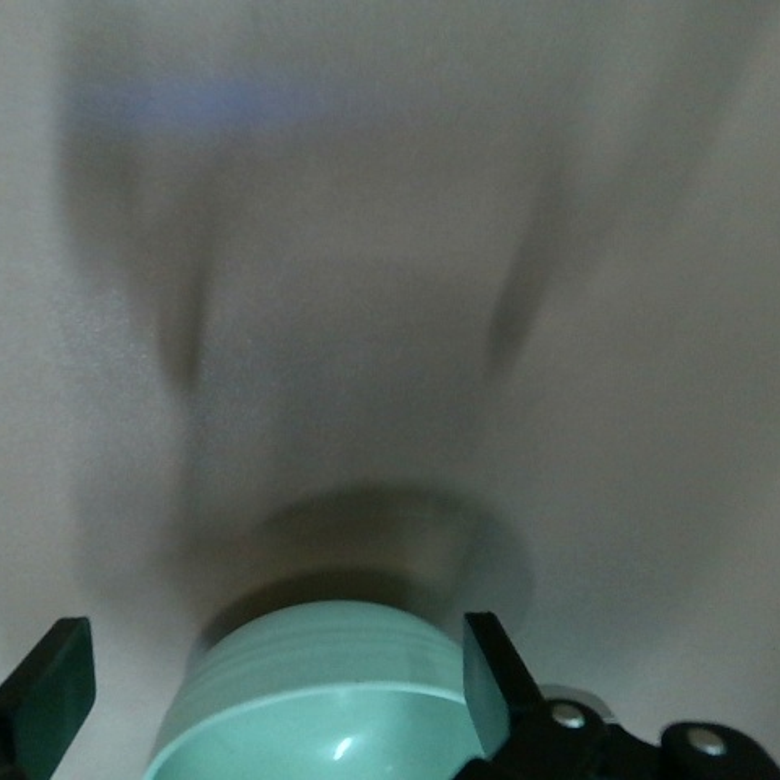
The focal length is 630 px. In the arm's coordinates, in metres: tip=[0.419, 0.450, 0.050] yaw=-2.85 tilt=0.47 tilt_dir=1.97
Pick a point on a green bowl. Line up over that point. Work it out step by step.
Green bowl: at (327, 689)
Spot straight below the gripper: (278, 474)
Error right in the picture ≈ 0.011 m
Error up in the picture ≈ -0.032 m
Picture right, in the arm's axes = (cos(yaw), sin(yaw)) = (cos(-2.85), sin(-2.85)) = (-0.958, -0.287)
Picture up, in the arm's axes = (-sin(yaw), cos(yaw)) = (0.287, -0.958)
Move = error right × picture right + error up × picture up = 0.011 × (-0.958, -0.287) + (-0.032) × (0.287, -0.958) = (-0.020, 0.027) m
Goal = tip + move = (0.419, 0.450) + (-0.020, 0.027) = (0.399, 0.477) m
Length of the move = √((-0.020)² + 0.027²) = 0.034 m
Lined up before the move (within 0.02 m)? 0.034 ≥ 0.02, so no
